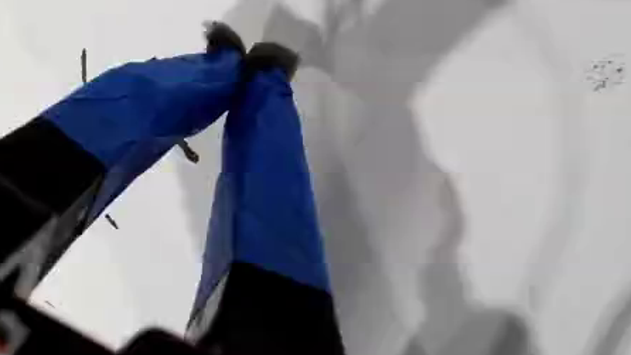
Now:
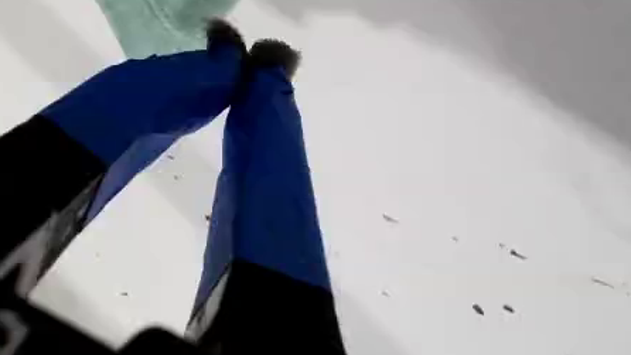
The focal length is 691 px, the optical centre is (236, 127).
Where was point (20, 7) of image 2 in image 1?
out of view
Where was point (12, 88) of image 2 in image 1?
out of view
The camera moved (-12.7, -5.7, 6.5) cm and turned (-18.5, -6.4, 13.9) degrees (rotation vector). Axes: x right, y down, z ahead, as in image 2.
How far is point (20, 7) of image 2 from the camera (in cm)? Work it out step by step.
In image 1: out of view, so can't triangulate
Estimated depth ~ 25.7 cm
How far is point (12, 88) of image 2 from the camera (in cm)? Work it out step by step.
In image 1: out of view, so can't triangulate
Estimated depth ~ 28.5 cm
